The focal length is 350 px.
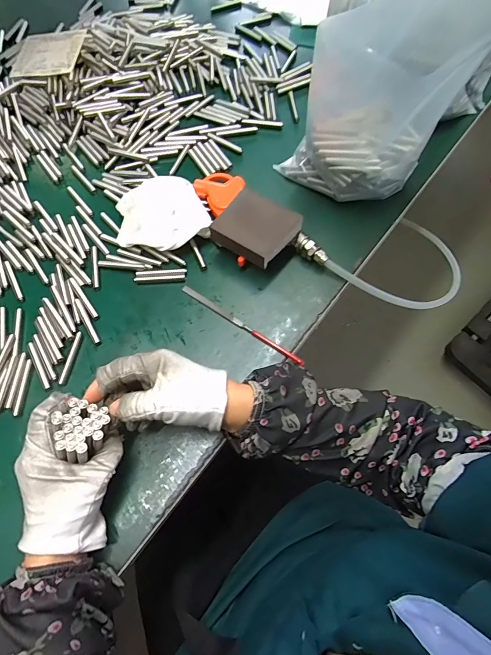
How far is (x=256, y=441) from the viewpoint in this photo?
31.6 centimetres

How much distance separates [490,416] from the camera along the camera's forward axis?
1116 mm

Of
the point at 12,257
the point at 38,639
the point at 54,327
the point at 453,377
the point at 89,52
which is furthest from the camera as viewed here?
the point at 453,377

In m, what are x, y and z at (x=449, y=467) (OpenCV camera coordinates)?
(0.153, 0.105, 0.267)

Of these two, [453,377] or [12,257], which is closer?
[12,257]

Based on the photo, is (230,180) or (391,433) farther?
(230,180)

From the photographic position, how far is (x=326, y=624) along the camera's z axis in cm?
23.1

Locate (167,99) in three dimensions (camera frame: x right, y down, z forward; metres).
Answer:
(-0.119, -0.346, 0.538)

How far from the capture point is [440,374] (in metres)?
1.145

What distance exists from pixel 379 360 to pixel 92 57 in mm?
1113

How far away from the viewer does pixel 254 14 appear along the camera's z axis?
0.647 metres

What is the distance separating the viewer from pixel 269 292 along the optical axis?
40.9cm

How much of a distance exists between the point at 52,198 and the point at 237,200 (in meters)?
0.254

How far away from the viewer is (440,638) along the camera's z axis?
16.9cm

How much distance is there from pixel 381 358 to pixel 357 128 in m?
0.948

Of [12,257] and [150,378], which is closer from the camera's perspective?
[150,378]

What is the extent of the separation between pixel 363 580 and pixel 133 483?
0.210 m

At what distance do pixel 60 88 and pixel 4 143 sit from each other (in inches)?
4.99

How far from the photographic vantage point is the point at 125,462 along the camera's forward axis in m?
0.342

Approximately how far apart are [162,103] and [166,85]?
4.5cm

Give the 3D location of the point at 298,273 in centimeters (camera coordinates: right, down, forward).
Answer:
(6.3, -6.3, 41.8)

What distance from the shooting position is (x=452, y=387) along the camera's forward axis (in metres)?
1.145

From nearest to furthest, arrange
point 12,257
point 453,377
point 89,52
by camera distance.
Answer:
1. point 12,257
2. point 89,52
3. point 453,377
